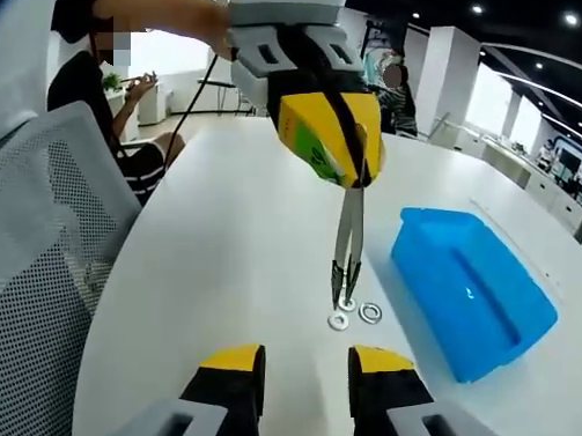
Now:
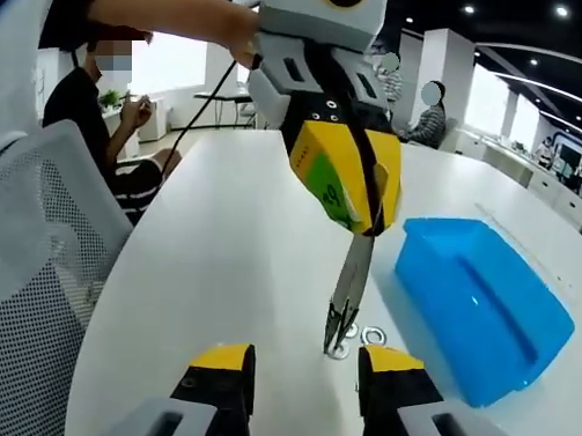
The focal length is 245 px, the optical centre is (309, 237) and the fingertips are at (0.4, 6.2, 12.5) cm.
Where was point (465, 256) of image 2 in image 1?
[458, 247]
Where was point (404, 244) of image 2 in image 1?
[400, 231]
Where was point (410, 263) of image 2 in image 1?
[405, 249]
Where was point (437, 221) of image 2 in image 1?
[433, 212]
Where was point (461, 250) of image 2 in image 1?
[454, 241]
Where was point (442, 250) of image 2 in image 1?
[437, 240]
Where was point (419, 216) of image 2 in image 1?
[415, 206]
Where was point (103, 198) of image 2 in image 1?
[114, 177]
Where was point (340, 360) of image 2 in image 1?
[341, 331]
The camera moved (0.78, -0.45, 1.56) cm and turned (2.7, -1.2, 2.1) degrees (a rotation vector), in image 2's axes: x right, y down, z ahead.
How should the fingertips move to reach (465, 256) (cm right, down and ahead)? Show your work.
Match in image 1: (458, 247)
Lens distortion: too large to triangulate
Estimated depth ≈ 24.2 cm
Right of the camera ≈ 18.2 cm
Down from the camera ≈ 2.2 cm
Offset = (right, down, depth) − fingertips = (18.2, 2.2, 24.2) − (0.4, 6.2, 12.5) = (17.8, -4.0, 11.7) cm
Would closing now pinch that exact spot? no
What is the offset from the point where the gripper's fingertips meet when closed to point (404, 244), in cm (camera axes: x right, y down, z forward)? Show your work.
Match in image 1: (400, 231)
Lens distortion: small
Corrected for the turn = (400, 231) rotated by (-2.7, 1.2, -2.1) degrees = (406, 239)
Disparity in y = 239 − 244 = -5 px, too small to triangulate
Estimated depth ≈ 20.5 cm
Right of the camera ≈ 8.4 cm
Down from the camera ≈ 0.6 cm
Offset = (right, down, depth) − fingertips = (8.4, 0.6, 20.5) − (0.4, 6.2, 12.5) = (8.0, -5.6, 8.0) cm
Would closing now pinch that exact spot? no
